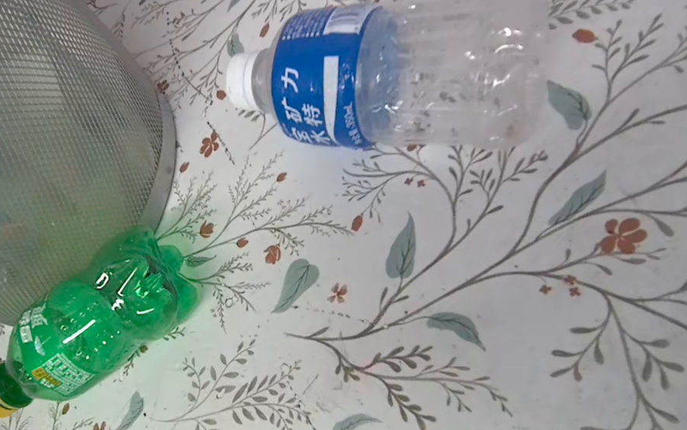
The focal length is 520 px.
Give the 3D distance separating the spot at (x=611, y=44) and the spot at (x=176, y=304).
Around 246 millimetres
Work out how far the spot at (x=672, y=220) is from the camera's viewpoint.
Around 239 millimetres
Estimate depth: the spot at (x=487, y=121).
Around 267 millimetres
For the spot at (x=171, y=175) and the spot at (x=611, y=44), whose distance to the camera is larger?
The spot at (x=171, y=175)
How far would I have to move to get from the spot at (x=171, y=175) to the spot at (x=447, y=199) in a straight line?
Around 193 millimetres
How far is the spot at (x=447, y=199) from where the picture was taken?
Around 280 millimetres
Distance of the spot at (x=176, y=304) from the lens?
Around 283 millimetres
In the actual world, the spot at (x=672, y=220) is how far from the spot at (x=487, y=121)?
Around 84 millimetres
